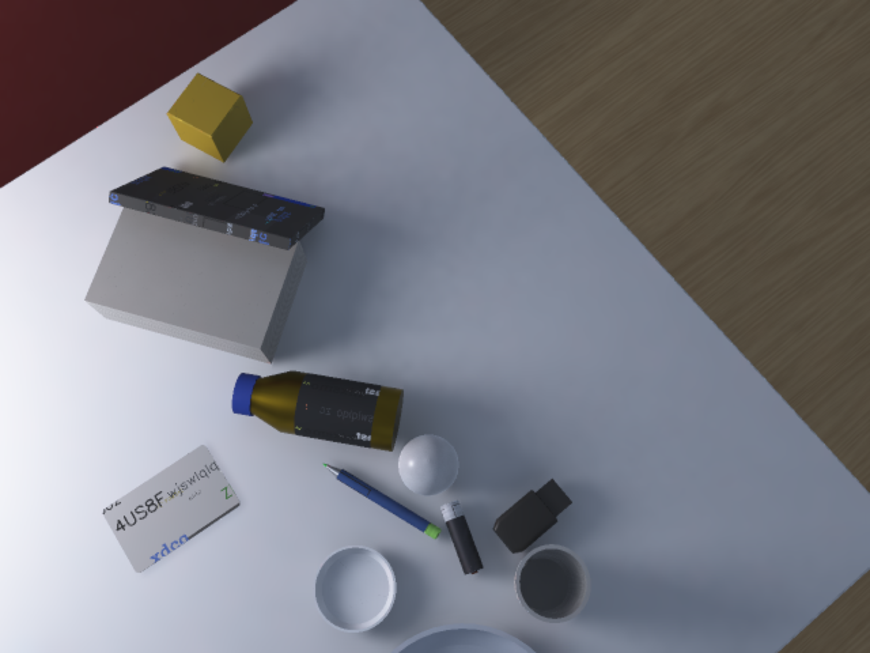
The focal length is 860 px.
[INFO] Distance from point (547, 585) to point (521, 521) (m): 0.048
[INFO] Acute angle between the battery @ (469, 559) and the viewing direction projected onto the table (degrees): 19
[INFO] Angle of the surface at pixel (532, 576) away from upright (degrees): 90
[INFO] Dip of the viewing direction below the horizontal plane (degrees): 73
